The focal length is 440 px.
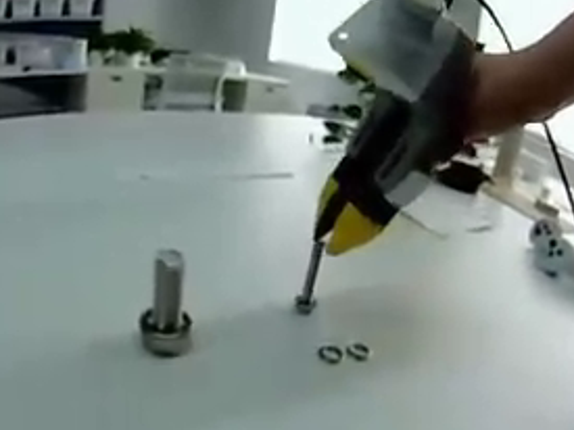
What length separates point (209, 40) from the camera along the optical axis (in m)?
4.975

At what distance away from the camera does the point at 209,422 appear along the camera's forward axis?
0.757 ft

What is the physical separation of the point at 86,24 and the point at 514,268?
5.051m

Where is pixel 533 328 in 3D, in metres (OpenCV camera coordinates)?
(0.281, 0.110, 0.429)

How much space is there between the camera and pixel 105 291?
33.0 centimetres

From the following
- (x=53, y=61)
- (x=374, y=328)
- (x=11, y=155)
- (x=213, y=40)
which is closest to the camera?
(x=374, y=328)

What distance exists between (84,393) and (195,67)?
10.097 feet

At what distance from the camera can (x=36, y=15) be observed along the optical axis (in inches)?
157.67

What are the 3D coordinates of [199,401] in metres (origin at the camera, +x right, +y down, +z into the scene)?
(-0.051, 0.112, 0.244)

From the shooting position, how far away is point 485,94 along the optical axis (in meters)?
0.269

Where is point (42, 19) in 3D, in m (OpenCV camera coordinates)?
(-2.531, -2.315, 4.047)

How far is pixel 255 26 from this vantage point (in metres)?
4.367

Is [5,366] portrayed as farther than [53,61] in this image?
No

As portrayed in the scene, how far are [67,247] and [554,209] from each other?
1182 millimetres

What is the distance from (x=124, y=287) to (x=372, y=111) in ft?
0.804

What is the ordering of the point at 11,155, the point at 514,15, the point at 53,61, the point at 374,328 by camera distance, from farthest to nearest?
the point at 53,61 > the point at 514,15 > the point at 11,155 > the point at 374,328

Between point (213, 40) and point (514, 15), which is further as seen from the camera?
point (213, 40)

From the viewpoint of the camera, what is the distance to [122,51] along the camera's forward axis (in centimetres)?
312.2

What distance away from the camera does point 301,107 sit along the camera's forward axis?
393.2cm

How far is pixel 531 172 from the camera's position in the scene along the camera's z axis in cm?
143.1

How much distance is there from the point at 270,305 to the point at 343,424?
0.133 meters

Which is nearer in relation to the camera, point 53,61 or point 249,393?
point 249,393

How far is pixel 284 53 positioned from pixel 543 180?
3.176 meters
